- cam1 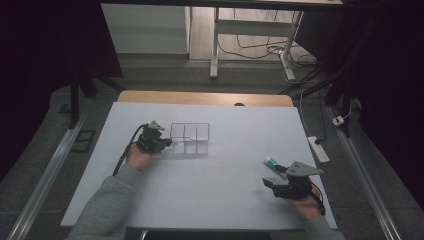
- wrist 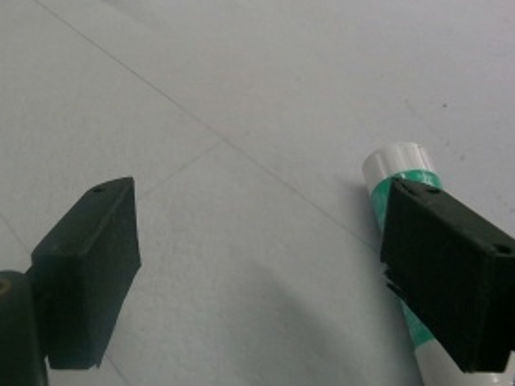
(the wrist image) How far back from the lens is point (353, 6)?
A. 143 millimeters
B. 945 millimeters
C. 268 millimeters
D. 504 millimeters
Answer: C
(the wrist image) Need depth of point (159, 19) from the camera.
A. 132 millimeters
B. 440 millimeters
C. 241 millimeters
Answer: C
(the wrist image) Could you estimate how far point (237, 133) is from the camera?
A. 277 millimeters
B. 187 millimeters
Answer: B
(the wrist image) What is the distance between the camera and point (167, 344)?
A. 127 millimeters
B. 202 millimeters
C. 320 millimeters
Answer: A
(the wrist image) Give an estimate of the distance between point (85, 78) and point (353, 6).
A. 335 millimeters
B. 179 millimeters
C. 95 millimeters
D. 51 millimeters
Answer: B
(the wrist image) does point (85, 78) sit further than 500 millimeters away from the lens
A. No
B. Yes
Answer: A
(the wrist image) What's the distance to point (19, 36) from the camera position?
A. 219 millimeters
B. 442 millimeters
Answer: A
